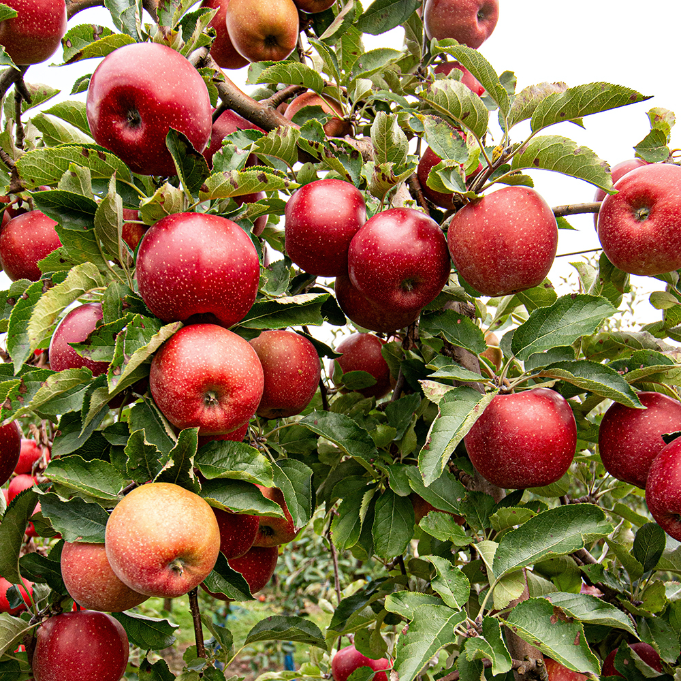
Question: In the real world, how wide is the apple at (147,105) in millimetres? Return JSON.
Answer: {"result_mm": 80}

